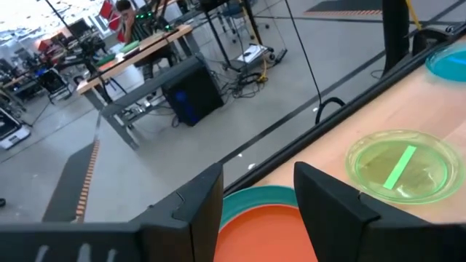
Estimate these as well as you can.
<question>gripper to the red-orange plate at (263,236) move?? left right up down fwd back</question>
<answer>3.1 centimetres right, 20.5 centimetres down and 17.7 centimetres forward.</answer>
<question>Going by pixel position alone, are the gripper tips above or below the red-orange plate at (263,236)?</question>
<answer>Above.</answer>
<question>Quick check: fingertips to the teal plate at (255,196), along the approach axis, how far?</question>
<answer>Around 23.9 centimetres.</answer>
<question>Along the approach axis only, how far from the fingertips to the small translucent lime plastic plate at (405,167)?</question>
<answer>Around 24.1 centimetres.</answer>
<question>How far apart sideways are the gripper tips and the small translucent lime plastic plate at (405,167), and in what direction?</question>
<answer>26.5 centimetres right.</answer>
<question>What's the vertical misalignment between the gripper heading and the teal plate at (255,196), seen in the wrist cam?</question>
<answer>18.0 centimetres down.</answer>
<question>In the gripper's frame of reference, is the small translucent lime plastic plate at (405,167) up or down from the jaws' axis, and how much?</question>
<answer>12.6 centimetres down.</answer>
